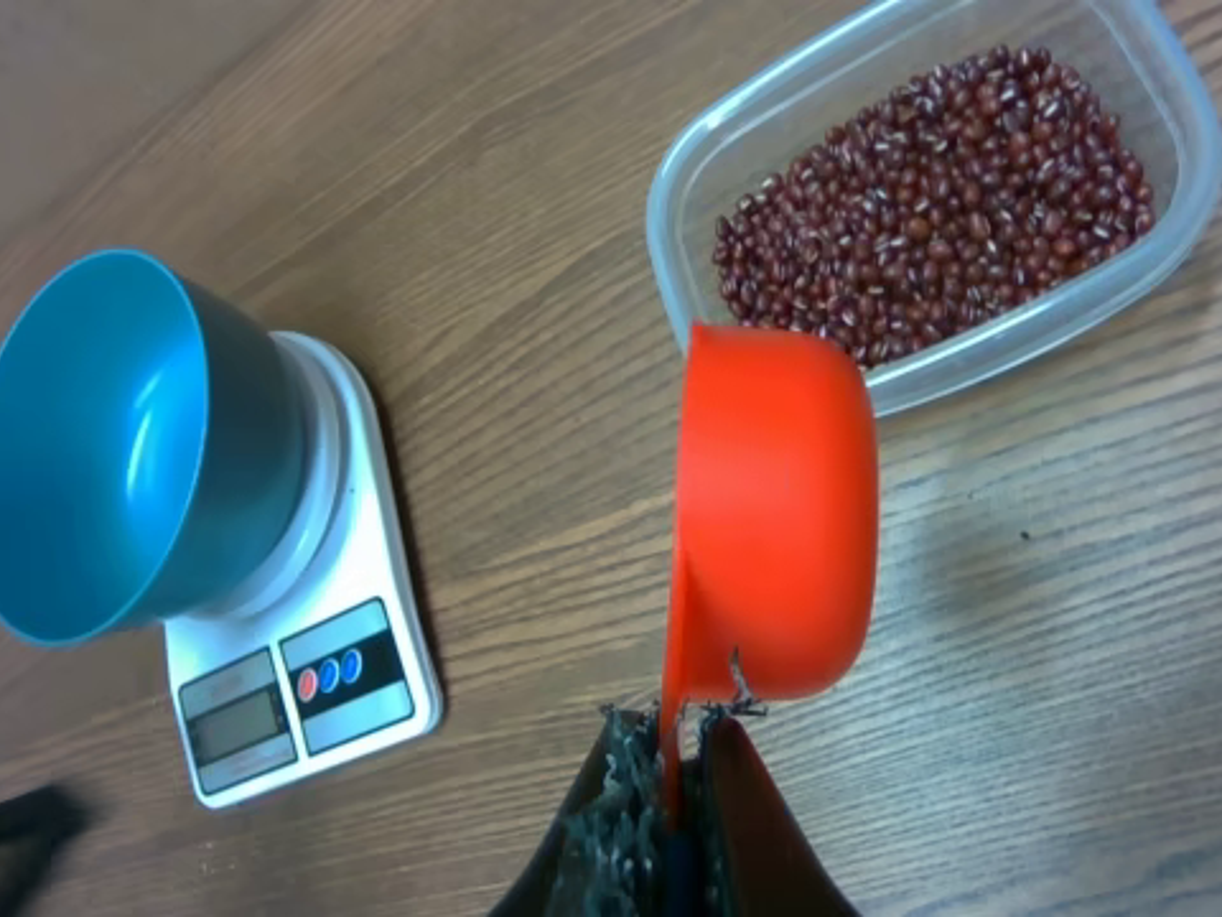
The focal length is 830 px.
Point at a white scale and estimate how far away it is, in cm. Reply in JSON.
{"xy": [304, 678], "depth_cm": 38.0}
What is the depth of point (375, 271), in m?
0.433
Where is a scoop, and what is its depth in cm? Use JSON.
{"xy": [780, 444], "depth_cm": 9.7}
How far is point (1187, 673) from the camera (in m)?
0.252
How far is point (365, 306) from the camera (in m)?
0.432
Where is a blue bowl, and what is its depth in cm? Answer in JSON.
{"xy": [138, 434], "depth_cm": 41.2}
